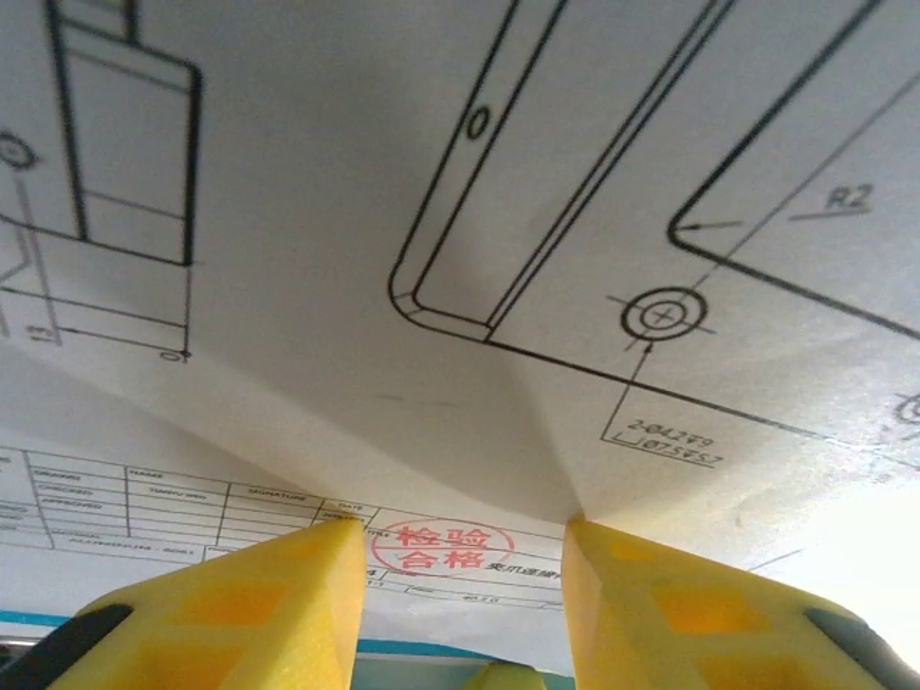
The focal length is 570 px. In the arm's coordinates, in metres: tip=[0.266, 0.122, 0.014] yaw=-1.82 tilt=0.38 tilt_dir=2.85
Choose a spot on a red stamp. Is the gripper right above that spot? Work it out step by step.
Red stamp: pixel (439, 546)
Going straight down, the gripper lands at: (465, 547)
Error right in the image ≈ -0.004 m
Error up in the image ≈ 0.000 m
Image right, in the arm's axes = (cos(yaw), sin(yaw)) = (cos(-1.82), sin(-1.82)) = (-0.247, -0.969)
Image up, in the arm's axes = (-sin(yaw), cos(yaw)) = (0.969, -0.247)
Move = error right × image right + error up × image up = -0.004 × (-0.247, -0.969) + 0.000 × (0.969, -0.247) = (0.001, 0.004) m
Target = tip + move = (0.266, 0.122) + (0.001, 0.004) = (0.267, 0.126) m
Length of the move = √(0.001² + 0.004²) = 0.004 m
Lined up (within 0.02 m)? 0.004 < 0.02, so yes
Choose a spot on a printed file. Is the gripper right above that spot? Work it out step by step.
Printed file: pixel (433, 216)
Going straight down, the gripper lands at: (465, 547)
Error right in the image ≈ -0.003 m
Error up in the image ≈ 0.065 m
Image right, in the arm's axes = (cos(yaw), sin(yaw)) = (cos(-1.82), sin(-1.82)) = (-0.247, -0.969)
Image up, in the arm's axes = (-sin(yaw), cos(yaw)) = (0.969, -0.247)
Move = error right × image right + error up × image up = -0.003 × (-0.247, -0.969) + 0.065 × (0.969, -0.247) = (0.064, -0.013) m
Target = tip + move = (0.266, 0.122) + (0.064, -0.013) = (0.330, 0.109) m
Length of the move = √(0.064² + (-0.013)²) = 0.065 m
Lined up (within 0.02 m)? 0.065 ≥ 0.02, so no
